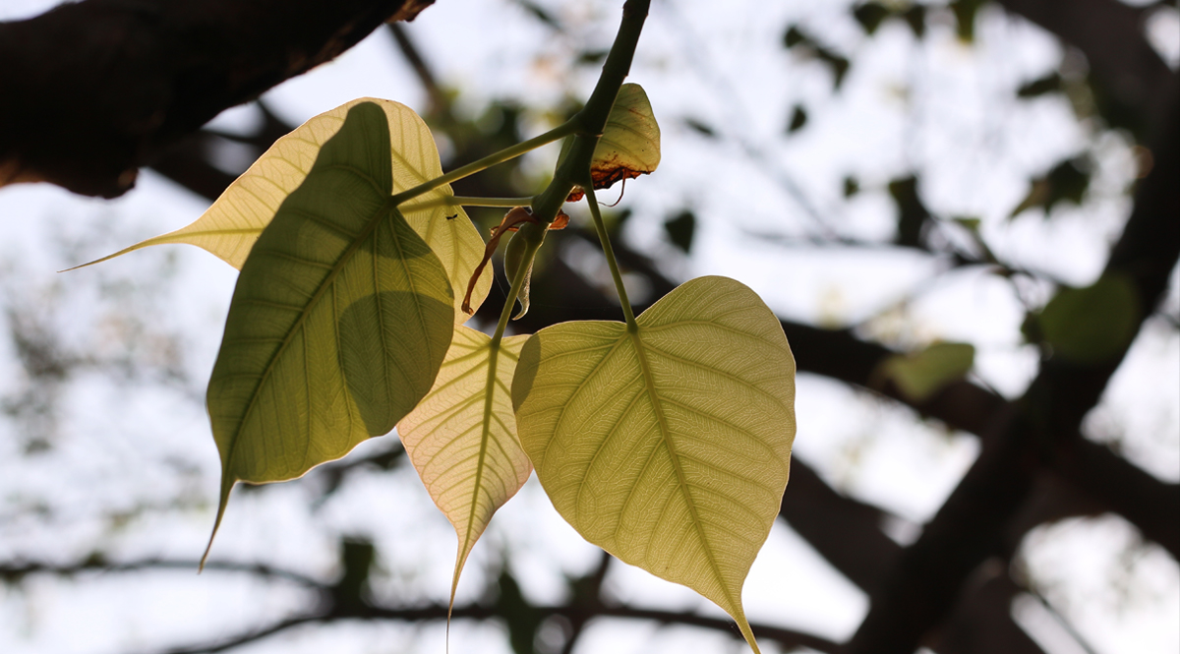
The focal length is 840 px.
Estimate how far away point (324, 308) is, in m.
0.191
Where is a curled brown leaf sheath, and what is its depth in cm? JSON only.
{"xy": [495, 242], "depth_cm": 19.5}
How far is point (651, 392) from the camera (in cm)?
23.4
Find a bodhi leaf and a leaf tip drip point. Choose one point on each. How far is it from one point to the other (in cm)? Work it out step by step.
Bodhi leaf: pixel (326, 319), depth ≈ 19.1 cm
Leaf tip drip point: pixel (217, 519), depth ≈ 16.2 cm
Offset in the image plane ≈ 4.1 cm
Depth offset = 19.1 − 16.2 = 2.9 cm
Straight-line distance = √(offset in the image plane² + depth offset²) = √(4.1² + 2.9²) = 5.0 cm
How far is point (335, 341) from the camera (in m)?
0.193
